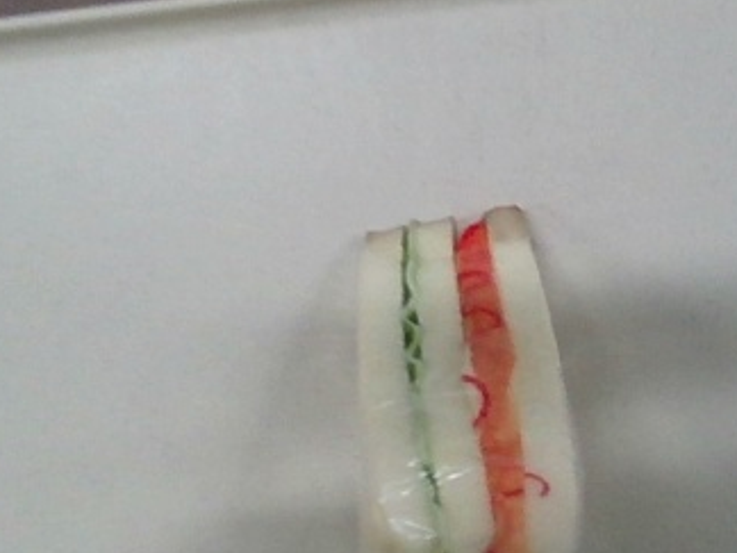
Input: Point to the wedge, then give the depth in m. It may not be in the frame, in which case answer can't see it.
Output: [462, 535], 0.208 meters
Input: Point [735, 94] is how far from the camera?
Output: about 0.246 meters
